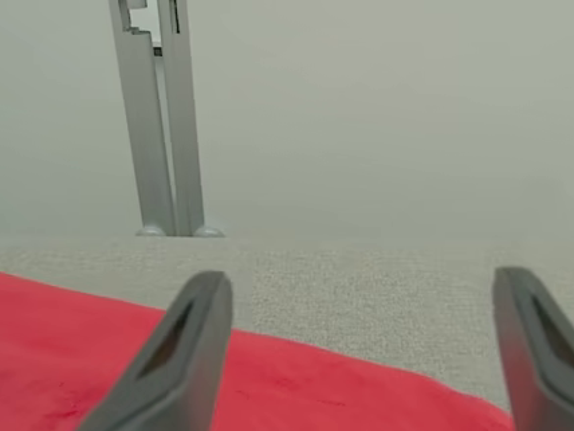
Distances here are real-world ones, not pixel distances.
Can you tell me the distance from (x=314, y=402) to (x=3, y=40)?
621mm

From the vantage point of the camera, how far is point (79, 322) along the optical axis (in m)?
0.307

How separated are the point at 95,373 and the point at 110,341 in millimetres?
21

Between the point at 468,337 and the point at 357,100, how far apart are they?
433 millimetres

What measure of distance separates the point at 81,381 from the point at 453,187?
0.584m

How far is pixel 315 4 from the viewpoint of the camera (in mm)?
709

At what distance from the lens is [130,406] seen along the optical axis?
0.274ft

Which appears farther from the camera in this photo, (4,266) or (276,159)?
(276,159)

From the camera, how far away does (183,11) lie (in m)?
0.723

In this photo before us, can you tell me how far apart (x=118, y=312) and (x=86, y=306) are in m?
0.015

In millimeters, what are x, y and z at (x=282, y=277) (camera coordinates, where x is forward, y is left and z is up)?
(435, 3, -41)

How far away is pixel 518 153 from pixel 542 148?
2.8 centimetres

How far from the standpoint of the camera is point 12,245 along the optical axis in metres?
0.489

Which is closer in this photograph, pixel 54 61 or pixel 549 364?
pixel 549 364

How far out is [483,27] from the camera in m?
0.703

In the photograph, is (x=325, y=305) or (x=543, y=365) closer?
(x=543, y=365)

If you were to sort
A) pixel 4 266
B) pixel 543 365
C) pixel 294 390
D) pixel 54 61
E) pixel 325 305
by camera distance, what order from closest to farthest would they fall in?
pixel 543 365 < pixel 294 390 < pixel 325 305 < pixel 4 266 < pixel 54 61

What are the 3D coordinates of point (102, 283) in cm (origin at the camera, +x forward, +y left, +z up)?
(42.4, 11.5, -4.3)

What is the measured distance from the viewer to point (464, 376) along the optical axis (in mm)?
330

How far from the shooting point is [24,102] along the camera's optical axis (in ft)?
2.552

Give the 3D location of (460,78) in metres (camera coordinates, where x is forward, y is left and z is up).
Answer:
(0.727, -0.193, 0.152)

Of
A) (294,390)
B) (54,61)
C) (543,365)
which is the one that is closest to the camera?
(543,365)

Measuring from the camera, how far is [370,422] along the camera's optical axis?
286 mm
